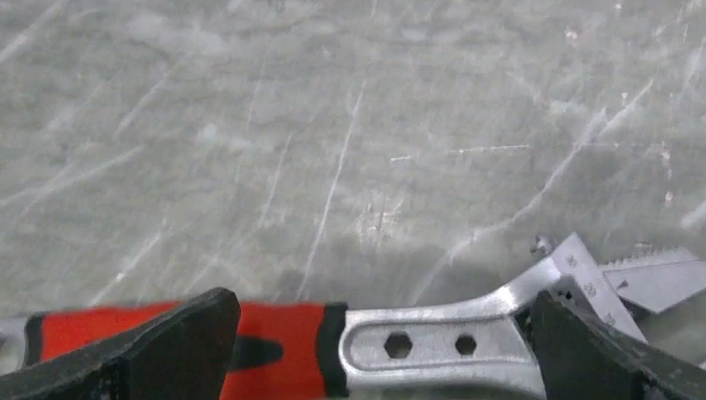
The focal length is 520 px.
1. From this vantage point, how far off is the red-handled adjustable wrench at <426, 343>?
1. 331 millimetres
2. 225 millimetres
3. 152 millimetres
3
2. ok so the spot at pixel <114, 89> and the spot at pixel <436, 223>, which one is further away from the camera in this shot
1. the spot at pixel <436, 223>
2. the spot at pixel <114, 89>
2
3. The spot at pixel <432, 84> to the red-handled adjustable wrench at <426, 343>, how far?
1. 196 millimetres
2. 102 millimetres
2
